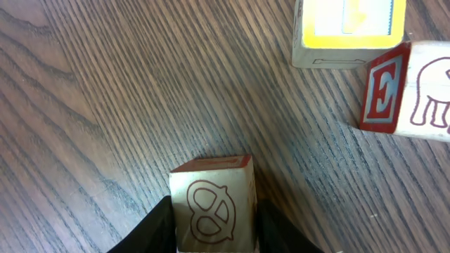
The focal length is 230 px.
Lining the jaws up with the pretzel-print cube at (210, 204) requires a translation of 0.004 metres to the left and 0.009 metres up.
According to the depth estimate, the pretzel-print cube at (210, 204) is 0.086 metres from the camera.
